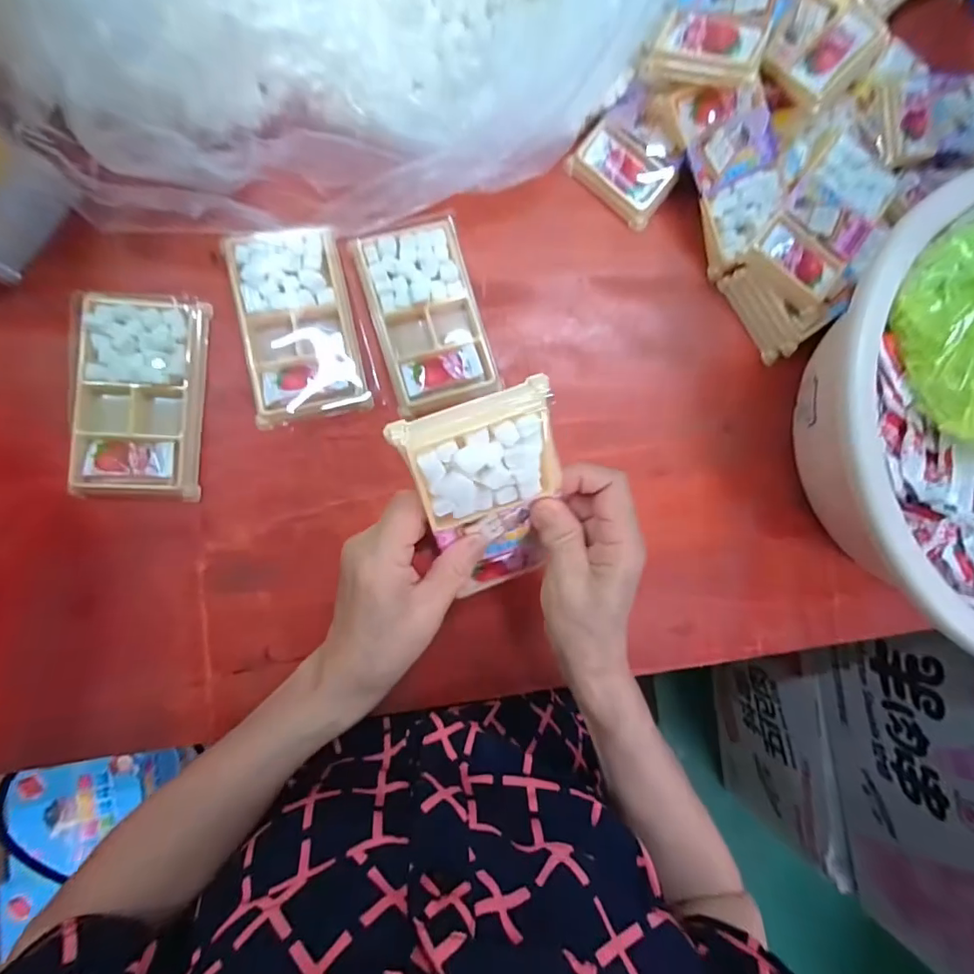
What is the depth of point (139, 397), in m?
0.32
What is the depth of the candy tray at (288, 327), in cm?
34.4
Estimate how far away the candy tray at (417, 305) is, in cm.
35.8
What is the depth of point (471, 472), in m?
0.26
